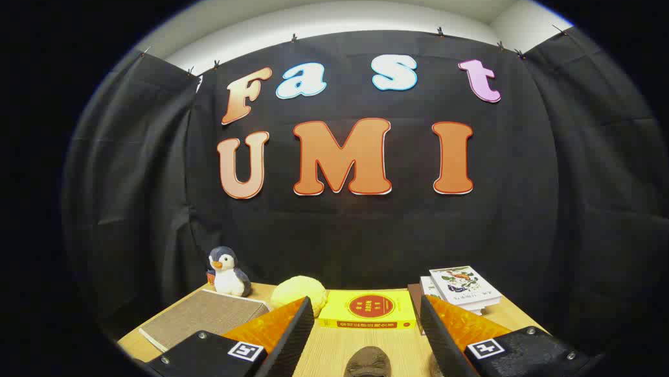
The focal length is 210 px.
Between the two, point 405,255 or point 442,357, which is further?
point 405,255

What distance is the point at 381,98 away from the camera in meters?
0.74

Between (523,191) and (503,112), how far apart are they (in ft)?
1.32

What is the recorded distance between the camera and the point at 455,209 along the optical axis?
68.6cm

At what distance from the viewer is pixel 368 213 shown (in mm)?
739

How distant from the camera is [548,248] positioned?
0.51 m

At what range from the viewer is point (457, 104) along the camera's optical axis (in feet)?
2.25

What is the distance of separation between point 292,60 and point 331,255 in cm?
104.2

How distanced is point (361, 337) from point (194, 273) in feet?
3.14

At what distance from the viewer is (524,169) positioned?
61.0 centimetres

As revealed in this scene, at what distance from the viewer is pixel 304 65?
82.3cm

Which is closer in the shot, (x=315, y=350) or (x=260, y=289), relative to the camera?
(x=315, y=350)

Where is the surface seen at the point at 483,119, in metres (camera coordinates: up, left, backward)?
(0.346, -0.579, -0.665)

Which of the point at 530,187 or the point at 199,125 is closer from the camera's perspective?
the point at 530,187

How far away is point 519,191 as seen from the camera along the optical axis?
24.34 inches

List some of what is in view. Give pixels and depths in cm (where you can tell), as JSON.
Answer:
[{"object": "rounded yellow plush", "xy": [300, 291], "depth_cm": 49.4}, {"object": "wooden table", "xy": [336, 372]}, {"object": "penguin toy", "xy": [227, 272], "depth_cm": 58.4}, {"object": "woven grey-brown mat", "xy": [197, 317]}, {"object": "flat yellow box", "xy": [368, 311], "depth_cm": 47.2}]

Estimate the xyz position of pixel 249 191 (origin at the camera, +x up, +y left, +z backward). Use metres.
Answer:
(-0.004, 0.365, -0.854)

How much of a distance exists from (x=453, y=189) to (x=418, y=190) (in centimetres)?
13.6
